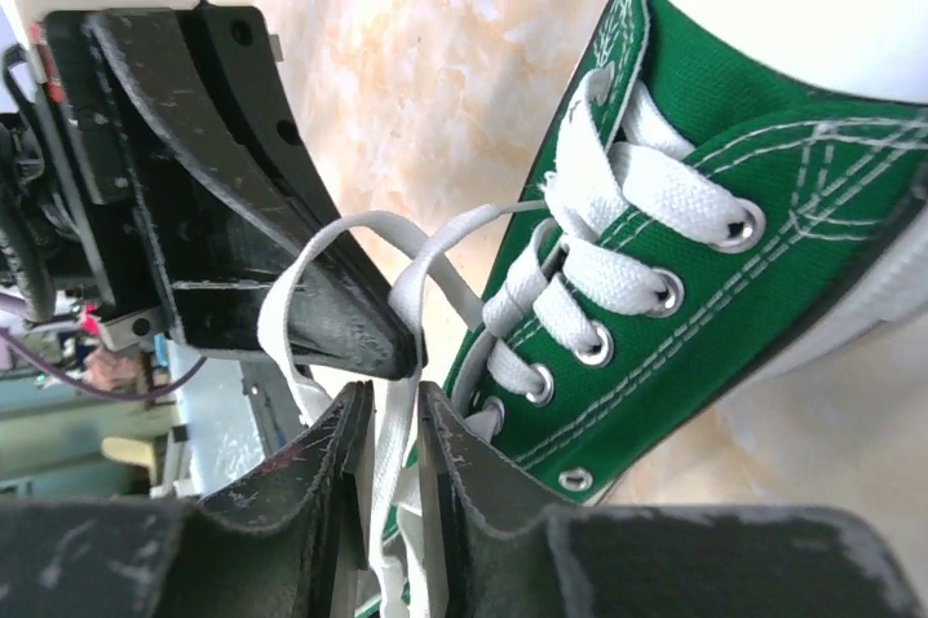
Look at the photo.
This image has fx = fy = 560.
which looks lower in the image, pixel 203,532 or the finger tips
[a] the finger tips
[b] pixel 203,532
[b]
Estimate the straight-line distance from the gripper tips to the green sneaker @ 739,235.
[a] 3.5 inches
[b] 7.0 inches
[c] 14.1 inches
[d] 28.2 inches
[a]
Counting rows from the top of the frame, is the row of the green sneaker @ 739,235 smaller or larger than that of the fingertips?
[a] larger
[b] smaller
[b]
